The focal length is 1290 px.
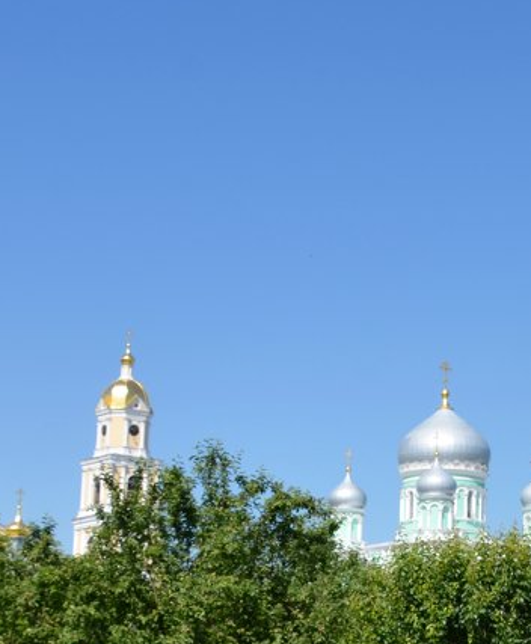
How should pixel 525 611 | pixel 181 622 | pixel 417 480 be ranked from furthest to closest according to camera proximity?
pixel 417 480 → pixel 525 611 → pixel 181 622

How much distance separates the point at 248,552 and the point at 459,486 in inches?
2290

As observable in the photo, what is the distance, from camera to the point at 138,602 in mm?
18899

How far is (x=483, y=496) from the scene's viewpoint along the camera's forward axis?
253ft

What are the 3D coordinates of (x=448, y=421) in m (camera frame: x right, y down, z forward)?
(11.24, 6.11, 78.70)

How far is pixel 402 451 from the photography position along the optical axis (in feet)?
259

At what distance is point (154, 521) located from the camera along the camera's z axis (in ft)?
65.7

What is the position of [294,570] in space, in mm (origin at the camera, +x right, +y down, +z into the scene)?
(478, 4070, 20964)

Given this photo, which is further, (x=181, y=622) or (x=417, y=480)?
(x=417, y=480)

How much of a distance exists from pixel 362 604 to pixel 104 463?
185 ft

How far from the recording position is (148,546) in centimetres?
1951

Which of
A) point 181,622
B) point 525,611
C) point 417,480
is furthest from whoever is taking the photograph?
point 417,480

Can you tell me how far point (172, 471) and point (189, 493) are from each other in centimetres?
45

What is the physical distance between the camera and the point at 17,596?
68.4 feet

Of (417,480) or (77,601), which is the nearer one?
(77,601)

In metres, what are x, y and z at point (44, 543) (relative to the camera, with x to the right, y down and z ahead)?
(-4.16, 4.18, 24.41)

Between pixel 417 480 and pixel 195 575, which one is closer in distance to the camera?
pixel 195 575

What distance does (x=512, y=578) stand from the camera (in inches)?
851

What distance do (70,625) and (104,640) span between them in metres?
0.57

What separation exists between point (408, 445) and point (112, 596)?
60.8 metres

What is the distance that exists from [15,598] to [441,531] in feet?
147

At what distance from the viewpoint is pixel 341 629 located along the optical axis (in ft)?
68.7

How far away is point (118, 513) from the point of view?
65.5ft
